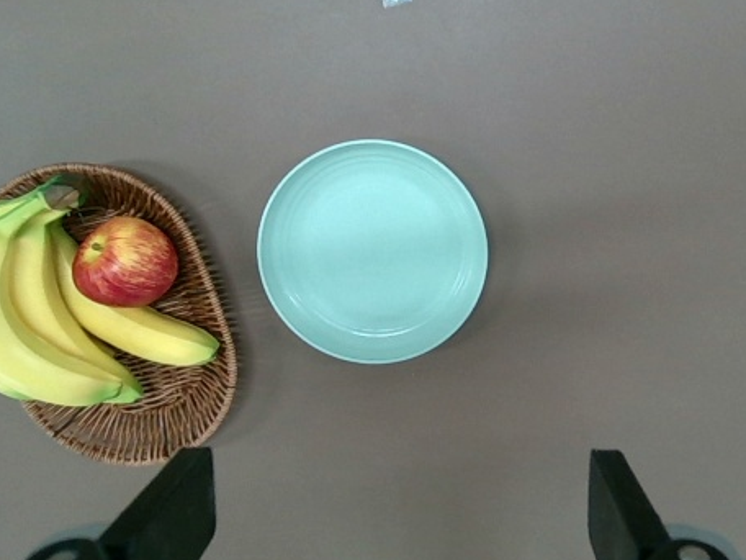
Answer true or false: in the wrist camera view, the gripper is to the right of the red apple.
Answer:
True.
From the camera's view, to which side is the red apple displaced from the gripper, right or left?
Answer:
Left.
